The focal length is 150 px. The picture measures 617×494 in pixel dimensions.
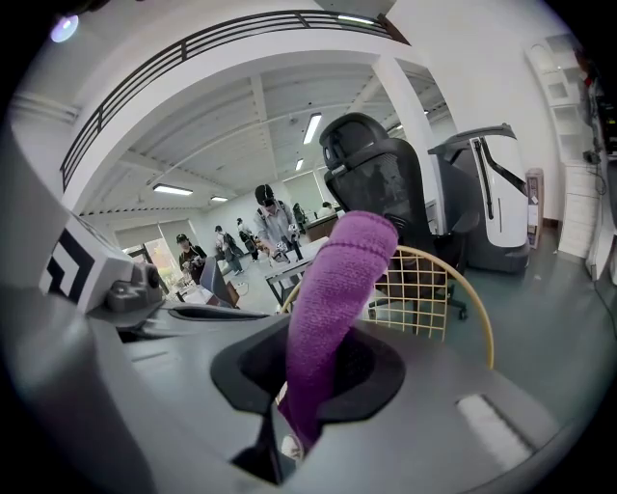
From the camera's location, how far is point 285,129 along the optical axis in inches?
100.58

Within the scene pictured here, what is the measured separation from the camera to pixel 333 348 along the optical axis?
0.216 feet

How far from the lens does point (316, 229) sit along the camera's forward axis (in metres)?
2.957

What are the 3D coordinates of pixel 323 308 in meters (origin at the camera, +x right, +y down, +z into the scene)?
(0.005, 0.030, 0.065)

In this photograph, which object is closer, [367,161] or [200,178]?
[367,161]

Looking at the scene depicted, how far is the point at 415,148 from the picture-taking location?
124.1 cm

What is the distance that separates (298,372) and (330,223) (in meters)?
2.986

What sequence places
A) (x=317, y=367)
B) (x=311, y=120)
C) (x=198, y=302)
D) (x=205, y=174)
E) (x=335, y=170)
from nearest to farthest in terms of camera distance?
1. (x=317, y=367)
2. (x=335, y=170)
3. (x=198, y=302)
4. (x=311, y=120)
5. (x=205, y=174)

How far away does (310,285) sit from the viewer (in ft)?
0.235

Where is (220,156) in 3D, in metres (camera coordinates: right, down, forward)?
(-1.928, -1.843, 2.474)

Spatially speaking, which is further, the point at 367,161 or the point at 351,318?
the point at 367,161

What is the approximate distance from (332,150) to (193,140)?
257.5 cm

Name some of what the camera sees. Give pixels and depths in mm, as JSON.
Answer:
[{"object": "purple cloth", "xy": [338, 288], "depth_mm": 65}]

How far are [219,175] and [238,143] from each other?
1.309m

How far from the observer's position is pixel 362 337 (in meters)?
0.063

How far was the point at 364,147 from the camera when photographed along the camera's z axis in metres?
0.383

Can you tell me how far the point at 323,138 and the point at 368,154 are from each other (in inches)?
8.42

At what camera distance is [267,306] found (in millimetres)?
2011
